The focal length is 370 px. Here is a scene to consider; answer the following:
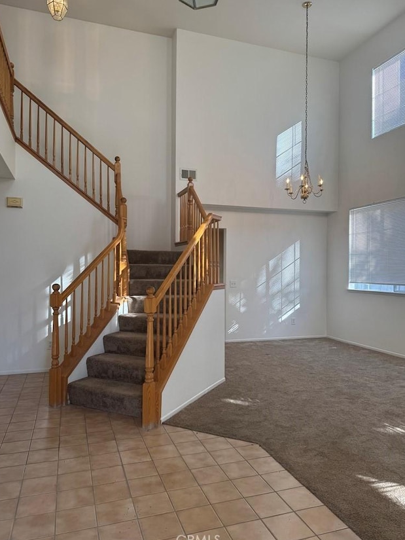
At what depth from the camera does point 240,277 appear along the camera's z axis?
7572 millimetres

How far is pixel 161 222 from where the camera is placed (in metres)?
7.14

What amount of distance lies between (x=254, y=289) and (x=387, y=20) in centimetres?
541

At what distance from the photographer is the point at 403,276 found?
6297 millimetres

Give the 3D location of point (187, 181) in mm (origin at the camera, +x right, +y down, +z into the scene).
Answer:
(-282, -1651, 6939)

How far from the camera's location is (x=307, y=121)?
7768 mm

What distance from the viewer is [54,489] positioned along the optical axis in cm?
247

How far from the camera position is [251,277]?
7.64m

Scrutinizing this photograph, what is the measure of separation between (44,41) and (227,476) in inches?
281

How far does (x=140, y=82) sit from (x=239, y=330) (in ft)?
17.0

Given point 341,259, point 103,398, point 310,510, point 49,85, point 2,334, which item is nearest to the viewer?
point 310,510

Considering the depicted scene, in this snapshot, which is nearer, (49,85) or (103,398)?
(103,398)

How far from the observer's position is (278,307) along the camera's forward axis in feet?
25.8

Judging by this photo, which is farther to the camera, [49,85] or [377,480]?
[49,85]

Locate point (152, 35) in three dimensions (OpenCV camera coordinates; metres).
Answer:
(-0.96, -4.45, 7.05)

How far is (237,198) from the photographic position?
23.8 ft

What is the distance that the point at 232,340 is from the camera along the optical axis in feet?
24.7

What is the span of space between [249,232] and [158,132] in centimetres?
265

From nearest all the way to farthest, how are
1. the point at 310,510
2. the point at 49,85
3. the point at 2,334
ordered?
the point at 310,510, the point at 2,334, the point at 49,85

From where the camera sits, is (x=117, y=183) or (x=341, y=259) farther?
(x=341, y=259)

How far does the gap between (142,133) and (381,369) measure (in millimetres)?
5758

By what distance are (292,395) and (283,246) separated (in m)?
4.09

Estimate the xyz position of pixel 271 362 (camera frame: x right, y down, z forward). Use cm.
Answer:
(110, 146, 591)
